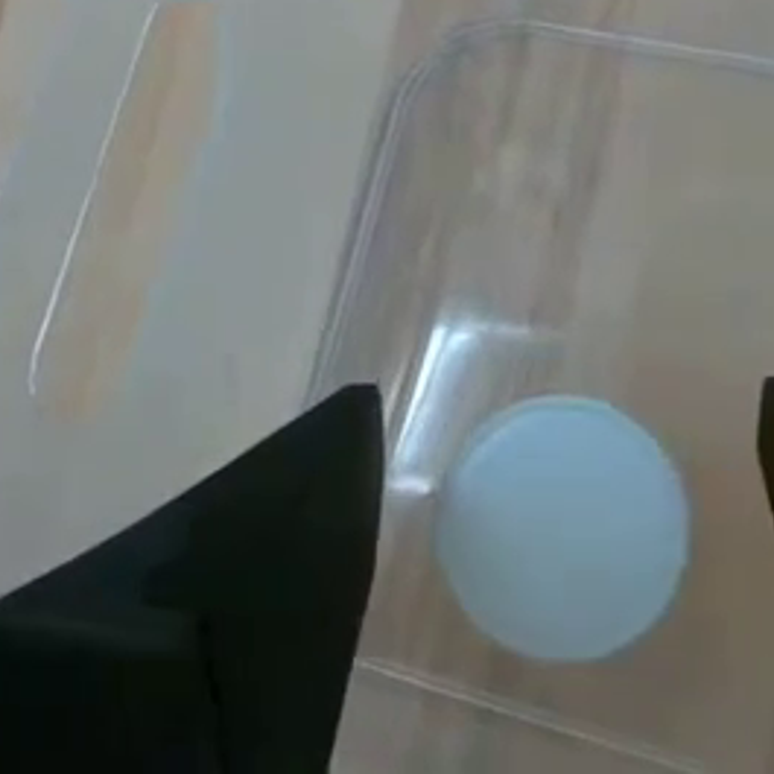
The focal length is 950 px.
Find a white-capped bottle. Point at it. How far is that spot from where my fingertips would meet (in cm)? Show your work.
Where the fingertips would meet: pixel (566, 423), depth ~ 11.0 cm
White-capped bottle: pixel (559, 527), depth ~ 9.8 cm
Ahead = object depth - fingertip depth = 9.8 - 11.0 = -1.2 cm
Right of the fingertips ~ -0.2 cm
Down from the fingertips ~ 0.9 cm
Straight-line distance = sqrt(ahead**2 + right**2 + down**2) = sqrt((-1.2)**2 + (-0.2)**2 + 0.9**2) = 1.5 cm
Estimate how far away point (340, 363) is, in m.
0.17
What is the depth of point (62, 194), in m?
0.19
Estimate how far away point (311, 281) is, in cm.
17.9
